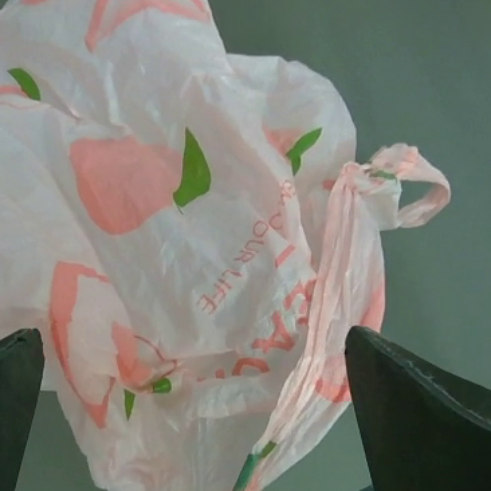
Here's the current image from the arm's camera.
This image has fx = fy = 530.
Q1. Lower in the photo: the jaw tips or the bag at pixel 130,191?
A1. the jaw tips

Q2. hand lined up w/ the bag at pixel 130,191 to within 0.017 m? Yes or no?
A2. no

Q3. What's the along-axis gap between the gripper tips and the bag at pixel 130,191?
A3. 89 mm

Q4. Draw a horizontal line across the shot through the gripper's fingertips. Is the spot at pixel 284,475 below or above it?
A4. below

